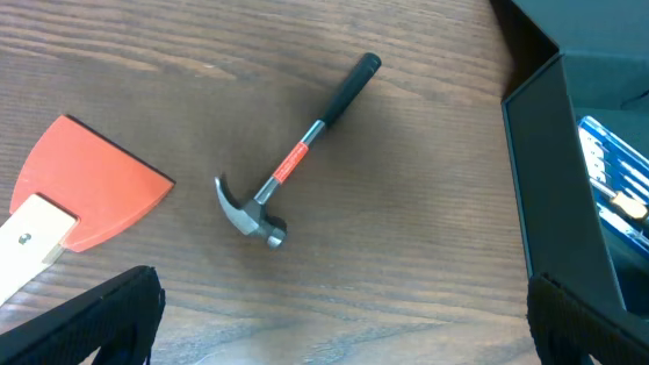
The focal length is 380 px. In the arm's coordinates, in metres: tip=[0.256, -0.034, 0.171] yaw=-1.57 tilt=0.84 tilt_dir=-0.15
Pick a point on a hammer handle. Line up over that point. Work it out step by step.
Hammer handle: pixel (370, 63)
Going straight down, the gripper lands at: (302, 297)
Gap right in the picture: about 0.050 m
Gap up in the picture: about 0.192 m
Picture right, in the arm's axes = (cos(yaw), sin(yaw)) = (cos(-1.57), sin(-1.57)) = (0.001, -1.000)
Picture up, in the arm's axes = (-sin(yaw), cos(yaw)) = (1.000, 0.001)
Move = gap right * picture right + gap up * picture up = 0.050 * (0.001, -1.000) + 0.192 * (1.000, 0.001) = (0.192, -0.050) m
Goal = tip + move = (0.256, -0.034) + (0.192, -0.050) = (0.448, -0.084) m
Distance to move = sqrt(0.192^2 + (-0.050)^2) = 0.198 m
Already lined up (within 0.02 m)? 0.198 >= 0.02, so no
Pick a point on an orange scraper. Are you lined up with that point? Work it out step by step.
Orange scraper: pixel (86, 190)
Going straight down, the gripper lands at: (302, 297)
Gap right in the picture: about -0.151 m
Gap up in the picture: about 0.067 m
Picture right, in the arm's axes = (cos(yaw), sin(yaw)) = (cos(-1.57), sin(-1.57)) = (0.001, -1.000)
Picture up, in the arm's axes = (-sin(yaw), cos(yaw)) = (1.000, 0.001)
Move = gap right * picture right + gap up * picture up = -0.151 * (0.001, -1.000) + 0.067 * (1.000, 0.001) = (0.067, 0.151) m
Goal = tip + move = (0.256, -0.034) + (0.067, 0.151) = (0.323, 0.117) m
Distance to move = sqrt(0.067^2 + 0.151^2) = 0.165 m
Lined up (within 0.02 m)? 0.165 >= 0.02, so no
